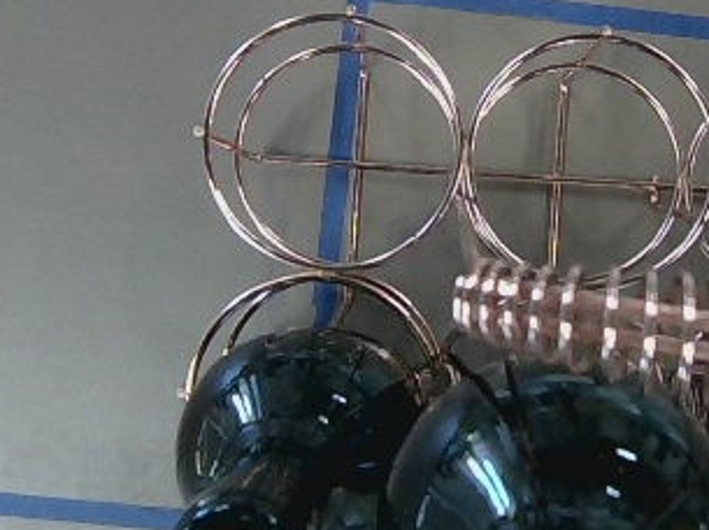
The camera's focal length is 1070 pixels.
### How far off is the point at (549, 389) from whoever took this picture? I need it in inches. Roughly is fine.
8 in

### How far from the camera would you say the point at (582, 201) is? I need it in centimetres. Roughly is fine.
46 cm

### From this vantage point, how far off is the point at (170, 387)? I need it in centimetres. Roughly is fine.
48 cm

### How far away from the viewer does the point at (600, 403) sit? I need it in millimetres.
199 mm

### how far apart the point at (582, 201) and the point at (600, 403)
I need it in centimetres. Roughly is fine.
27 cm

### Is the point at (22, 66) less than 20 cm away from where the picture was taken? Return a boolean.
false

